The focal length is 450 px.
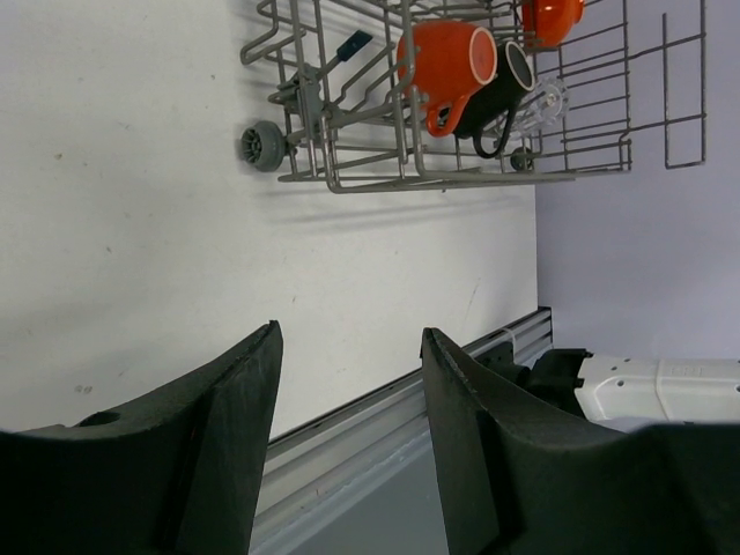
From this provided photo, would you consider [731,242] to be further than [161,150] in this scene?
Yes

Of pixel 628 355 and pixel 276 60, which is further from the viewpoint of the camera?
pixel 628 355

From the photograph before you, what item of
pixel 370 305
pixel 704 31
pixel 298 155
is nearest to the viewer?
pixel 298 155

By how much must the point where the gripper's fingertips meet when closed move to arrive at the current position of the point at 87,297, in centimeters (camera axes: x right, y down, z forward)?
(-16.0, -0.7, 11.6)

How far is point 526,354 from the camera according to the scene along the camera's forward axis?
2.521 ft

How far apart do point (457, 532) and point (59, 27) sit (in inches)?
12.34

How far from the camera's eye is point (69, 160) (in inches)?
10.08

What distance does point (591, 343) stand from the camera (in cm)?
80.0

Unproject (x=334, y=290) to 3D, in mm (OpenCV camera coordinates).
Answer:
(-31, 10, 422)

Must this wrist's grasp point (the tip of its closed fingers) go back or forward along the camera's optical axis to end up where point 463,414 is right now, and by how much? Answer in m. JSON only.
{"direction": "back", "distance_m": 0.062}

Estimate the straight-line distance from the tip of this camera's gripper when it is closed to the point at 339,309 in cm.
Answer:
27.9

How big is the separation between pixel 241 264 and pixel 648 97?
68.6 cm

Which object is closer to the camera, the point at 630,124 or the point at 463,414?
the point at 463,414

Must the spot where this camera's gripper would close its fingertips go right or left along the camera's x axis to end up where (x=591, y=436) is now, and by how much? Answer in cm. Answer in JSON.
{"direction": "right", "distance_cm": 2.5}

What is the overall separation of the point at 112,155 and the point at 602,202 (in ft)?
2.39

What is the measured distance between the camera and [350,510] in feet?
1.45

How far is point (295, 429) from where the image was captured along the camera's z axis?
15.41 inches

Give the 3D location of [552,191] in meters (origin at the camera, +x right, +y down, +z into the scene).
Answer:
(0.327, -0.159, 0.802)

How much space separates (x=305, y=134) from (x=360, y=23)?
0.716ft

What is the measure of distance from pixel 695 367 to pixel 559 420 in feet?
1.60

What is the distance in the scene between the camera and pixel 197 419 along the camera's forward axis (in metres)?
0.08

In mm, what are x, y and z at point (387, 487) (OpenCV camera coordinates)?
(21, 223, 487)

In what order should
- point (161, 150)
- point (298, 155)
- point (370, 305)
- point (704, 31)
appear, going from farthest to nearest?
point (704, 31) → point (370, 305) → point (298, 155) → point (161, 150)

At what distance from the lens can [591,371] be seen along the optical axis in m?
0.51

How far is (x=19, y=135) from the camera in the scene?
0.780 feet

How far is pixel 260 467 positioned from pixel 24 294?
7.90 inches

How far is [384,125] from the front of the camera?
1.517 ft
